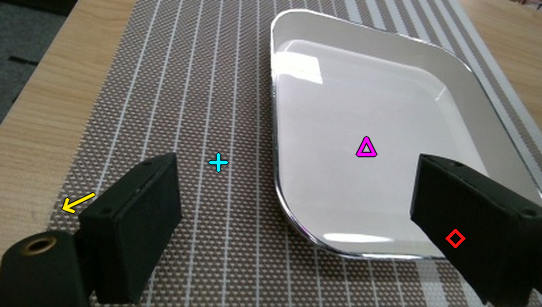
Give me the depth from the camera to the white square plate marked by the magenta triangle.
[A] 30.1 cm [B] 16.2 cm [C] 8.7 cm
B

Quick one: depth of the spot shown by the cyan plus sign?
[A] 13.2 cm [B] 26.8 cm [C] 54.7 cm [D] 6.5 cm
A

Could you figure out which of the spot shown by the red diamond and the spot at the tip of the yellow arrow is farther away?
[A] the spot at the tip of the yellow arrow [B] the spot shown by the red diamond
A

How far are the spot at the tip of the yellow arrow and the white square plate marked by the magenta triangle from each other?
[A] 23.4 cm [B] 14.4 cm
B

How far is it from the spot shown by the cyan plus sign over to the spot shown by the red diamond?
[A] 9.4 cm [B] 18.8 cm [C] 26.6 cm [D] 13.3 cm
A

